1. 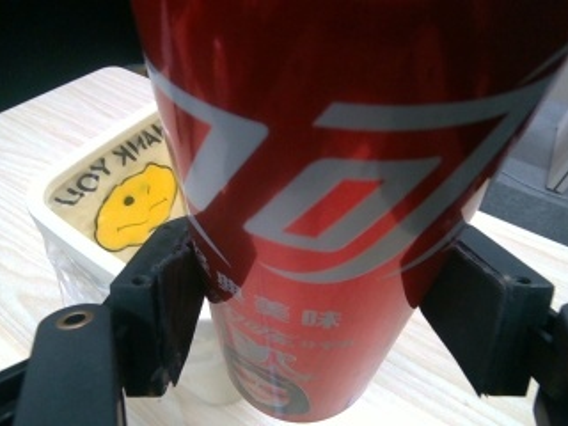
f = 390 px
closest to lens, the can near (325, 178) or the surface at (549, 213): can near (325, 178)
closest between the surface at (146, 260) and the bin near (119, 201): surface at (146, 260)
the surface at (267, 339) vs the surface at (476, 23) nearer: surface at (476, 23)
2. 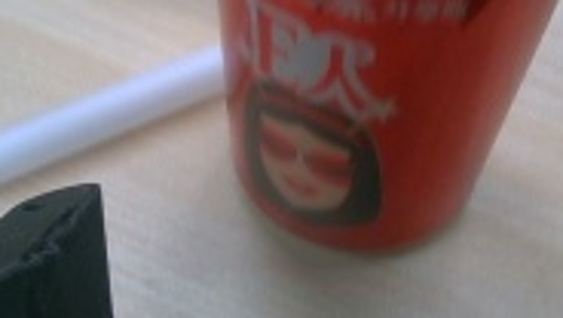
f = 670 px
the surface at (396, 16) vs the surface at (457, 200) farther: surface at (457, 200)
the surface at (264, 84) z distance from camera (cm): 10.9
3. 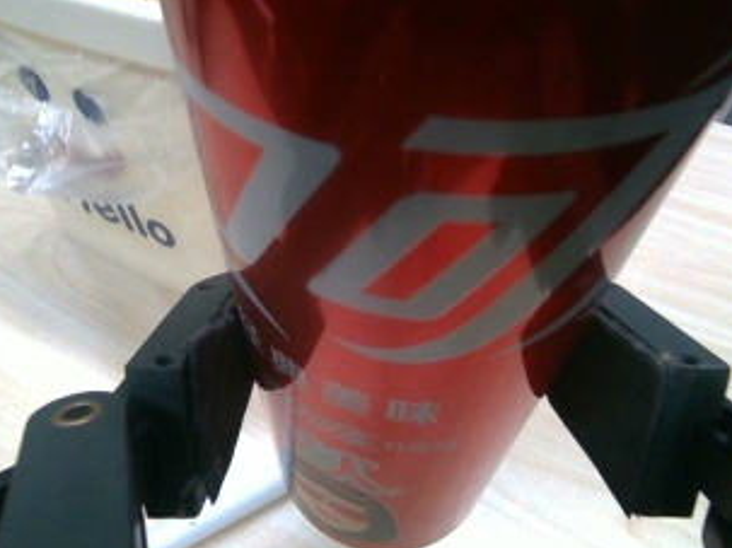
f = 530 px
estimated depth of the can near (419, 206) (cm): 4.8
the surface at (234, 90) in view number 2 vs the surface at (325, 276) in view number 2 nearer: surface at (234, 90) in view number 2
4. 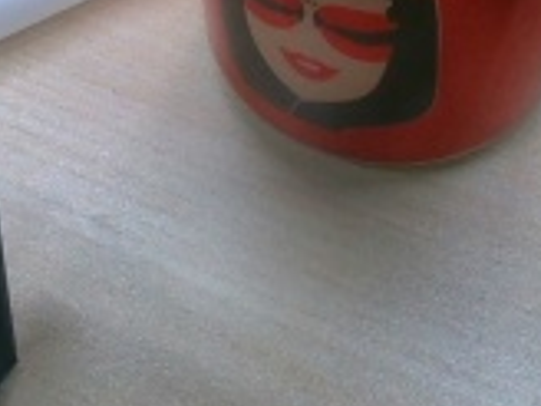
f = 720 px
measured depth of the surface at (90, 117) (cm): 11.5
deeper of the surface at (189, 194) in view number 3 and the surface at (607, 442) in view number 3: surface at (189, 194) in view number 3
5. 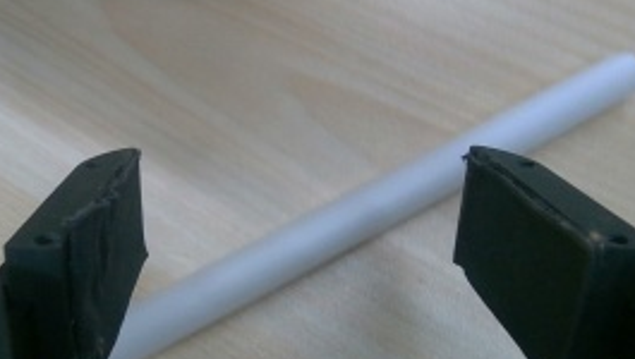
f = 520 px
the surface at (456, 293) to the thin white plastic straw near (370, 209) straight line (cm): 2.9
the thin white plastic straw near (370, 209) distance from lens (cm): 13.8
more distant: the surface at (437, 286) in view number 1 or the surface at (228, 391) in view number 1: surface at (228, 391) in view number 1
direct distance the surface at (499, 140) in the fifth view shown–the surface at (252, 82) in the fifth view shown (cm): 7.0
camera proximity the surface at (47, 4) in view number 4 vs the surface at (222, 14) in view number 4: surface at (222, 14) in view number 4
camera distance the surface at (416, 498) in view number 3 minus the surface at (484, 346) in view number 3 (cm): 2.8
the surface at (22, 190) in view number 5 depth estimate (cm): 12.9
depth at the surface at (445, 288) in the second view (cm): 14.0
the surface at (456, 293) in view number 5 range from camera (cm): 13.5
